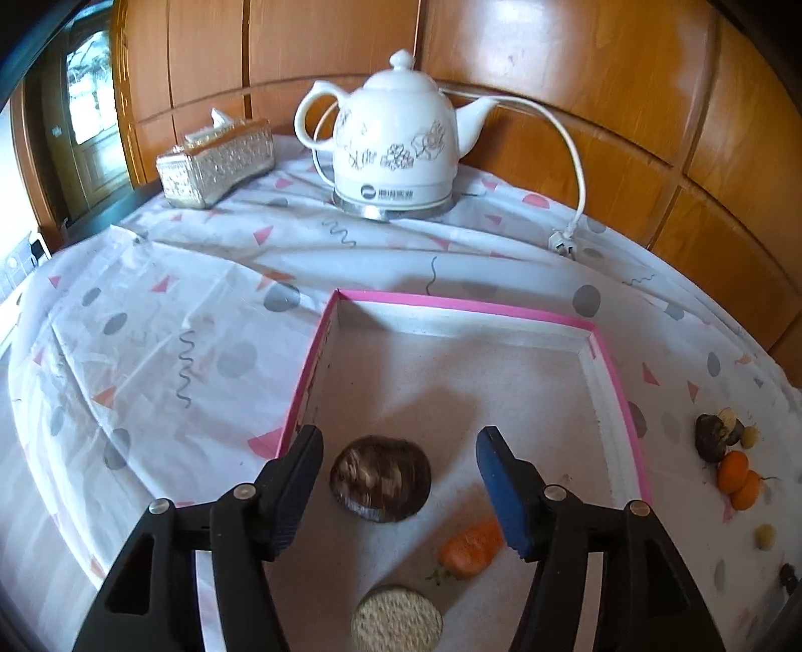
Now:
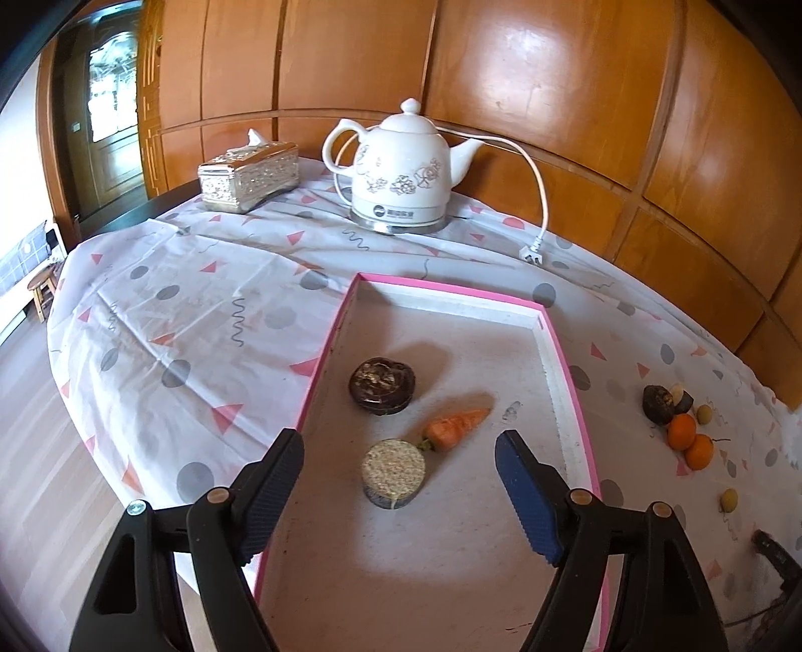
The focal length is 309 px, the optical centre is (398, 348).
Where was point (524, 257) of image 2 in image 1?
[555, 246]
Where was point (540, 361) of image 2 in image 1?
[591, 404]
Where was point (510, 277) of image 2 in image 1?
[544, 278]
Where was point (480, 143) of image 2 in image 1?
[492, 104]
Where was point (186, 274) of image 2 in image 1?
[136, 296]
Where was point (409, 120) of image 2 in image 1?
[402, 76]
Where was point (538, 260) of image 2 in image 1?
[571, 249]
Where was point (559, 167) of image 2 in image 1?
[587, 134]
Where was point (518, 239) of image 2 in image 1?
[543, 221]
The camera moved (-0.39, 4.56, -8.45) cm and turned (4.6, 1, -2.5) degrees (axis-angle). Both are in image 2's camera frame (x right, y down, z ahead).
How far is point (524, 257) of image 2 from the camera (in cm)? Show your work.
Same point in image 1: (555, 246)
Lens distortion: too large to triangulate
Estimated depth: about 37.9 cm
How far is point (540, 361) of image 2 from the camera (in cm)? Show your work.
Same point in image 1: (591, 404)
Lens distortion: too large to triangulate
Estimated depth: about 25.9 cm
